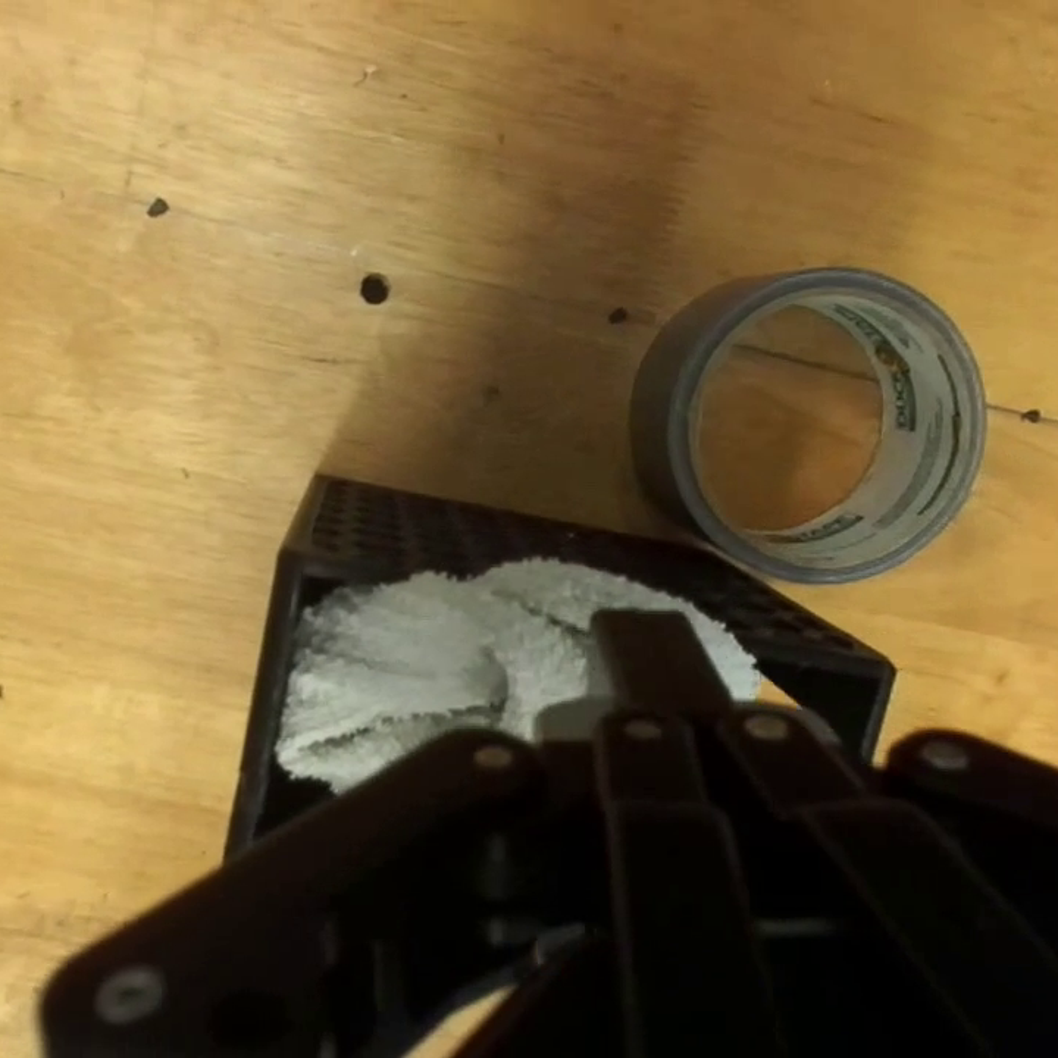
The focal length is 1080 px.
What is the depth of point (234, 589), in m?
0.352
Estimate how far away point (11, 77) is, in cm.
31.8
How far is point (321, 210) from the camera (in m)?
0.331
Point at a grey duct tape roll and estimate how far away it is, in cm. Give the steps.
Location: (877, 526)
Opposite edges: (808, 271), (808, 581)
Span in pixels = 581 - 271 = 310 px
Real span: about 8.9 cm
Depth = focal length * real span / span in pixels = 1080 * 8.9 / 310 = 31.0 cm
